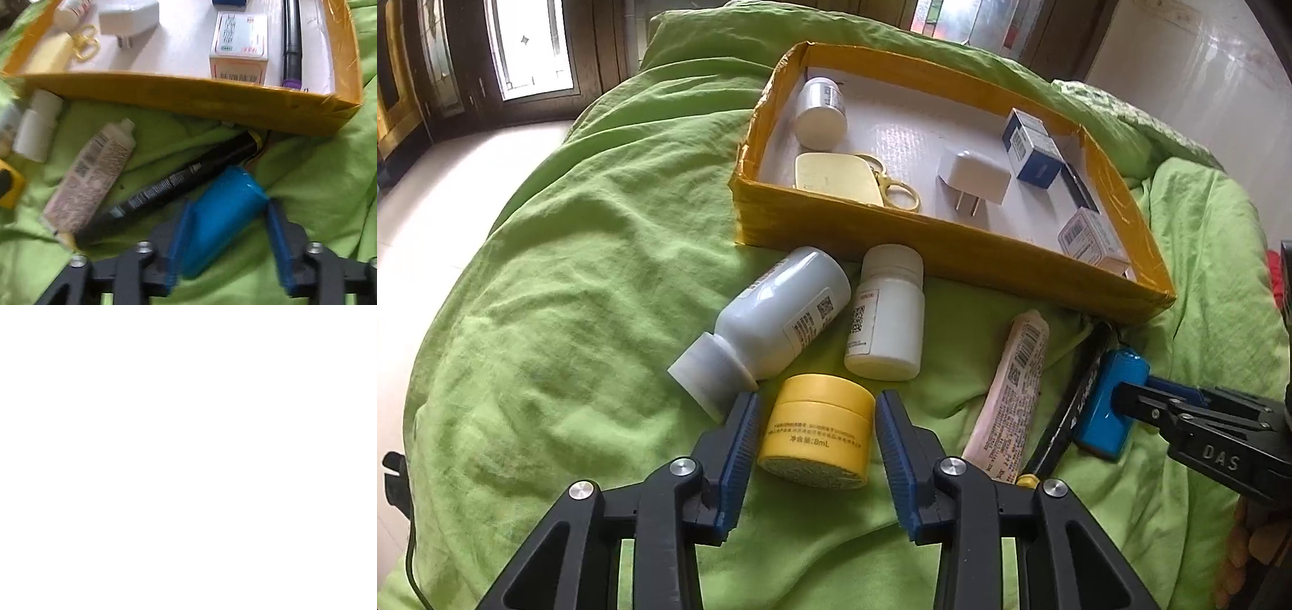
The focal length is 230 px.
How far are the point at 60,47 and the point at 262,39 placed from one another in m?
0.184

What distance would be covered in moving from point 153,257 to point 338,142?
0.391 ft

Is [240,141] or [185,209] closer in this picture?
[185,209]

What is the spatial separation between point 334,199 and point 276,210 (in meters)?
0.035

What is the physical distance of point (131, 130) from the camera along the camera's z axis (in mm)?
148

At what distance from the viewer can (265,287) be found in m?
0.103

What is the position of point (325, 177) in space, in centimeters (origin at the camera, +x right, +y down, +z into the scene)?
(7.6, 1.4, 10.9)

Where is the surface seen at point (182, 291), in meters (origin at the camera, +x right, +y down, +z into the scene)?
(-0.006, 0.079, 0.112)

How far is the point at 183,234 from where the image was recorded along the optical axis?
96 millimetres

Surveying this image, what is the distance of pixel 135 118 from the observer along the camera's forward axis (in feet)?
0.514

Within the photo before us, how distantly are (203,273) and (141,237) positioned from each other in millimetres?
46

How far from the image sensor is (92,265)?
0.077 m

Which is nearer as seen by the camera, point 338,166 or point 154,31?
point 338,166

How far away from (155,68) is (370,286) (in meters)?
0.187

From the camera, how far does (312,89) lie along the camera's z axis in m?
0.138

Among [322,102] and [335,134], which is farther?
[335,134]

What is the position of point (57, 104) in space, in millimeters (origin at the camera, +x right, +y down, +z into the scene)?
(-113, -39, 165)

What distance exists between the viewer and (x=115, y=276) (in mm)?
67

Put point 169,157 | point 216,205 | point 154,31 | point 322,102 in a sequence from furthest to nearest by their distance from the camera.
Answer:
point 154,31, point 169,157, point 216,205, point 322,102

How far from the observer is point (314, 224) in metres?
0.102

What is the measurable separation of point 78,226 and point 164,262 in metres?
0.092

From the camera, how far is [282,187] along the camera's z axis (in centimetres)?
12.2

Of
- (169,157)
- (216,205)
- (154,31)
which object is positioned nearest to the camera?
(216,205)
